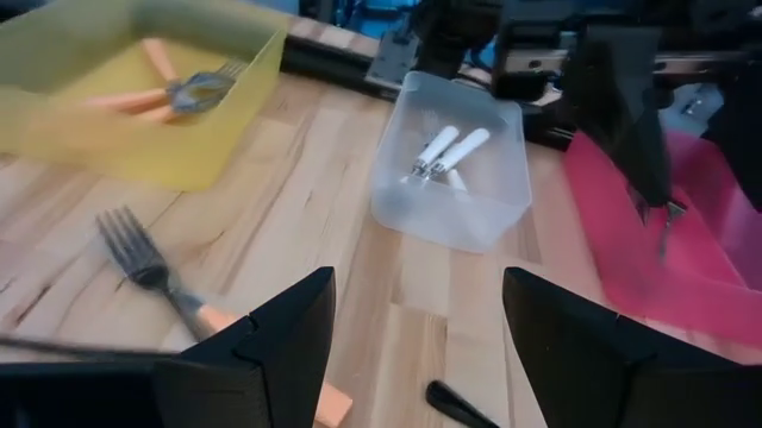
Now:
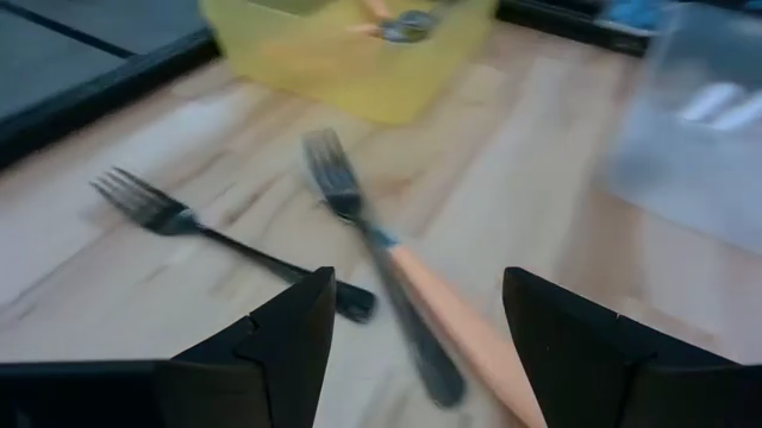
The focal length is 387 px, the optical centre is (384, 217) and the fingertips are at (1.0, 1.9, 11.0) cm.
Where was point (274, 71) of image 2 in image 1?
[51, 149]
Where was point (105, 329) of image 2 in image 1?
out of view
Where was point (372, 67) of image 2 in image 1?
[163, 138]
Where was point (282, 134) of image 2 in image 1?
[68, 216]
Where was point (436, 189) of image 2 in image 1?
[237, 246]
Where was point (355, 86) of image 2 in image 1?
[146, 160]
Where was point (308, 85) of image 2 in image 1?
[93, 161]
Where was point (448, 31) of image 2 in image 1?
[238, 93]
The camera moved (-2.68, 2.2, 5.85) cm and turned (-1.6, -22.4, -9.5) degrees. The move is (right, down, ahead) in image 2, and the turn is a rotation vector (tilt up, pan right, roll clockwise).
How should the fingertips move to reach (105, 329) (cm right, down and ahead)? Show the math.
In image 1: out of view, so can't triangulate
Depth by eye: about 17.9 cm
Right of the camera: about -13.1 cm
Down from the camera: about 5.3 cm
Offset = (right, down, depth) - fingertips = (-13.1, 5.3, 17.9) - (1.0, 1.9, 11.0) = (-14.1, 3.4, 6.9) cm
Between the fingers? no
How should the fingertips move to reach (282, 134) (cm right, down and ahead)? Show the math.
In image 1: (68, 216)
Lens distortion: small
Corrected for the turn = (68, 216) rotated by (1.6, 22.4, 9.5) degrees = (270, 175)
Parallax in y = 175 - 134 = 41 px
Pixels from centre = 175 - 217 = -42 px
Depth = (focal length * move down - pixels from centre * move ahead) / parallax = (387 * 2.2 - (-42) * 5.85) / 41 = (851.4 - (-245.7)) / 41 = 1097.1 / 41 = 26.8 cm
Right of the camera = (x - centre x) * depth / focal length = (282 - 384) * 26.8 / 387 = -7.1 cm
Down from the camera = (y - centre y) * depth / focal length = (134 - 217) * 26.8 / 387 = -5.7 cm
Offset = (right, down, depth) - fingertips = (-7.1, -5.7, 26.8) - (1.0, 1.9, 11.0) = (-8.1, -7.6, 15.8) cm
Between the fingers? no
